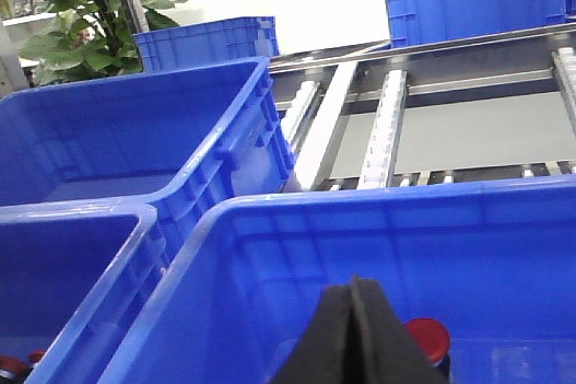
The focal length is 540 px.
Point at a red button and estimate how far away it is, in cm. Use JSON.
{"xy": [427, 332], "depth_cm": 39.2}
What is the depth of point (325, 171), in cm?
78.3
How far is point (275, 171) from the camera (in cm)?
70.9
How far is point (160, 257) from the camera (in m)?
0.447
